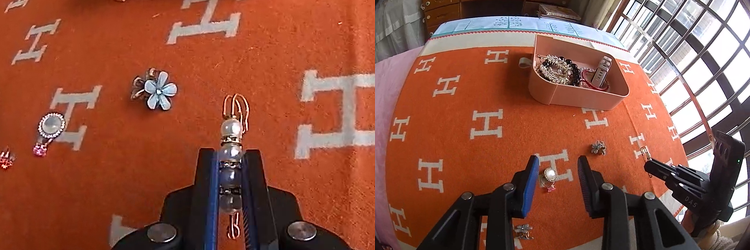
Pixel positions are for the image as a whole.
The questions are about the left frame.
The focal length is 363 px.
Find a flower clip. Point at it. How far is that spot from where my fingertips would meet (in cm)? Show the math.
Where the fingertips would meet: pixel (229, 173), depth ≈ 12.9 cm
Flower clip: pixel (159, 88), depth ≈ 19.3 cm
Ahead = object depth - fingertip depth = 19.3 - 12.9 = 6.4 cm
Right of the fingertips ≈ -3.7 cm
Down from the fingertips ≈ -2.8 cm
Distance = √(ahead² + right² + down²) = √(6.4² + (-3.7)² + (-2.8)²) = 7.9 cm
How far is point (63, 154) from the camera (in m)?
0.21
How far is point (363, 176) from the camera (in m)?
0.14
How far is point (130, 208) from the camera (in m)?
0.17
